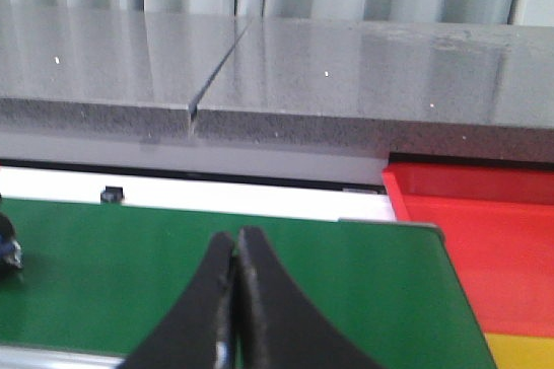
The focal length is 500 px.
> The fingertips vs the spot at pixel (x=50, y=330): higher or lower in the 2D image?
higher
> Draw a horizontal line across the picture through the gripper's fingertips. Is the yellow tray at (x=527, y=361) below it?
yes
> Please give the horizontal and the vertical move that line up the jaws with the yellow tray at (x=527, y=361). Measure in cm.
19.2 right and 19.0 down
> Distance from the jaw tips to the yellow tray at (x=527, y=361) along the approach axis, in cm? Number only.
16.4
